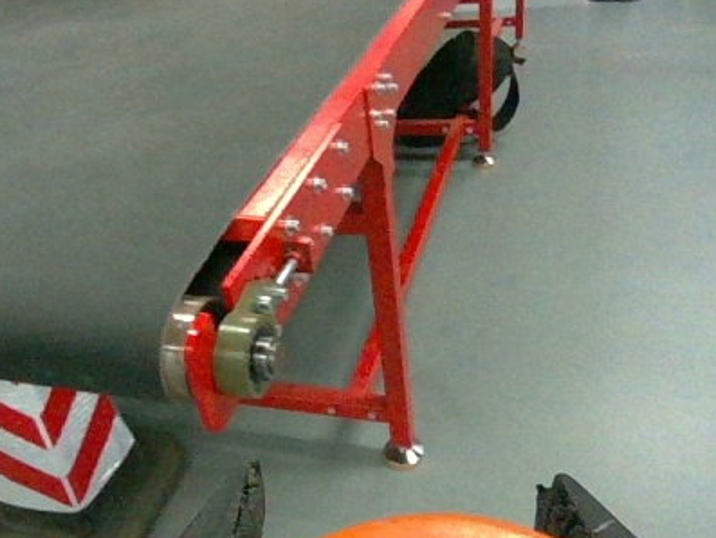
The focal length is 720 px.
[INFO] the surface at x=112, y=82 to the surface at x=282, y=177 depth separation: 32.7cm
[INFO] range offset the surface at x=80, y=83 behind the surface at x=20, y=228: 38.3cm
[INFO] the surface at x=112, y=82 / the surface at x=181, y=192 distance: 43.3cm
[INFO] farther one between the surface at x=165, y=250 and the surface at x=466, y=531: the surface at x=165, y=250
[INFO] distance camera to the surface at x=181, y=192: 72.0cm
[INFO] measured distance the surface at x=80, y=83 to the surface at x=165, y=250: 57.6cm
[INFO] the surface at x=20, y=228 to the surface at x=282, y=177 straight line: 26.3cm
